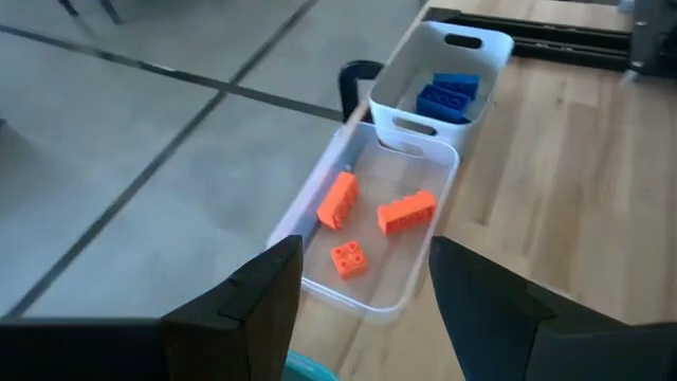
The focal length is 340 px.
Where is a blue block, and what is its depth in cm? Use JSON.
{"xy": [461, 84], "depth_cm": 48.7}
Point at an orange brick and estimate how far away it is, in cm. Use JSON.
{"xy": [349, 258], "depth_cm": 36.7}
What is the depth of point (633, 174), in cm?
40.6
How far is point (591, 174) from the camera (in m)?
0.413
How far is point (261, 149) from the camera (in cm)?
173.7
